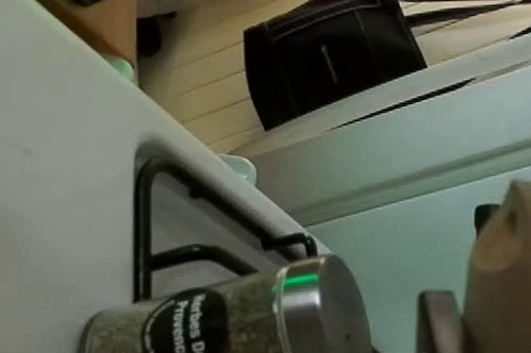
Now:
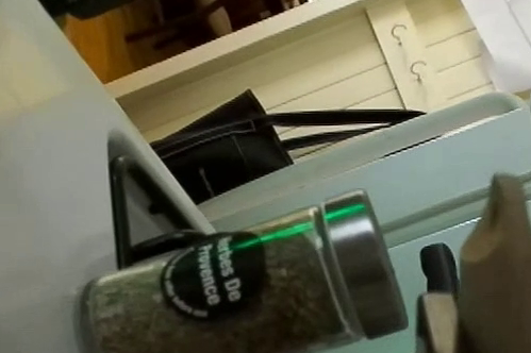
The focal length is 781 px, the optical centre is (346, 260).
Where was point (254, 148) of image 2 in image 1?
[378, 24]
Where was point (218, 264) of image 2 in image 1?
[188, 325]
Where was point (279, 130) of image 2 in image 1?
[404, 5]
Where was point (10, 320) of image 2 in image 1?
out of view
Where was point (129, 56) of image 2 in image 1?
out of view
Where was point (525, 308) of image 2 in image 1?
moved
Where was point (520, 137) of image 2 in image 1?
out of view
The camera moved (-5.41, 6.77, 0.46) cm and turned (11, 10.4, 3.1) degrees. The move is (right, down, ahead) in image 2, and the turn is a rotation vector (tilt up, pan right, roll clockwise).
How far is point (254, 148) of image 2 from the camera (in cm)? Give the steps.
Same point in image 1: (378, 24)
Lens distortion: small
With the camera's turn undone = (378, 24) rotated by (-11, -10.4, -3.1) degrees = (228, 182)
Shift in y = 182 - 148 = 34 px
Pixels from centre = 182 - 260 = -78 px
Depth = (focal length × move down - pixels from centre × move ahead) / shift = (781 × 6.77 - (-78) × 0.46) / 34 = (5287.37 - (-35.88)) / 34 = 5323.25 / 34 = 156.6 cm
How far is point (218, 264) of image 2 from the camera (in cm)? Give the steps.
Same point in image 1: (188, 325)
Lens distortion: small
With the camera's turn undone = (188, 325) rotated by (-11, -10.4, -3.1) degrees = (32, 503)
Shift in y = 503 - 264 = 239 px
Pixels from centre = 503 - 260 = 243 px
Depth = (focal length × move down - pixels from centre × move ahead) / shift = (781 × 6.77 - 243 × 0.46) / 239 = (5287.37 - 111.78) / 239 = 5175.59 / 239 = 21.7 cm
